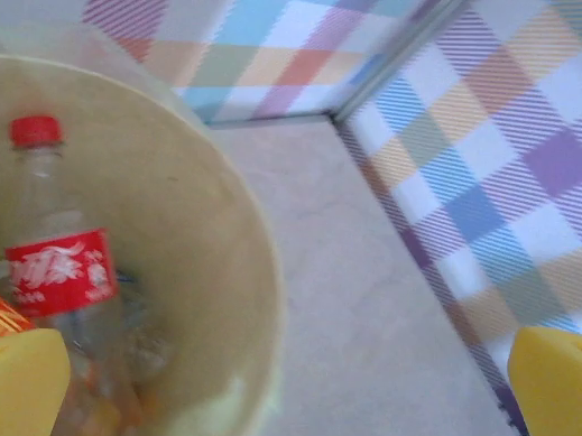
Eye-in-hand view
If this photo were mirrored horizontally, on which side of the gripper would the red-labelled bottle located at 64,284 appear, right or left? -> Right
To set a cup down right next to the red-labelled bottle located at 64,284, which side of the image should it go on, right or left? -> Left
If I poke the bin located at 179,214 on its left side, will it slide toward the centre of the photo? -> Yes
